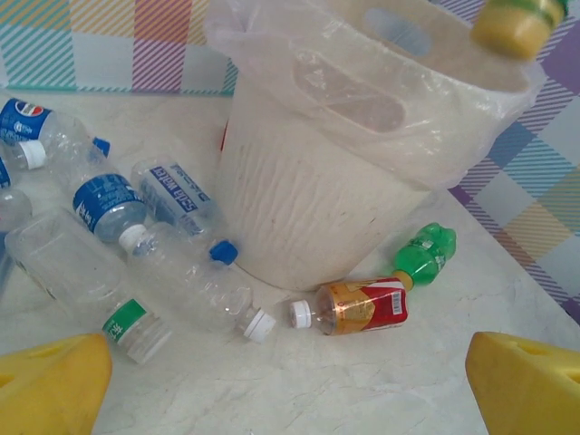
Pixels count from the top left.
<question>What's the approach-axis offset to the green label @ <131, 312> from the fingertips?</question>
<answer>18.1 centimeters.</answer>
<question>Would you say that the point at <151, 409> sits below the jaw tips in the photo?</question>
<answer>Yes.</answer>
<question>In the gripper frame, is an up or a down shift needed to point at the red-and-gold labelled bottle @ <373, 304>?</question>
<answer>Down.</answer>
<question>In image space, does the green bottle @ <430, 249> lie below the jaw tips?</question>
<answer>No.</answer>
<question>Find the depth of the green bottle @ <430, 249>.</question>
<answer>49.4 centimeters.</answer>
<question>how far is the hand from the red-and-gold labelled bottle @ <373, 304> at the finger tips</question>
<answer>32.7 centimeters.</answer>
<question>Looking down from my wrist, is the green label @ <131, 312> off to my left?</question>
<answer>Yes.</answer>
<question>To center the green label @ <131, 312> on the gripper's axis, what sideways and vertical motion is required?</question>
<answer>Left by 13.8 centimeters and down by 14.3 centimeters.</answer>
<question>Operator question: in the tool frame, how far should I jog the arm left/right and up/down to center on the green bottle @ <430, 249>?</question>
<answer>Right by 20.2 centimeters and down by 18.3 centimeters.</answer>
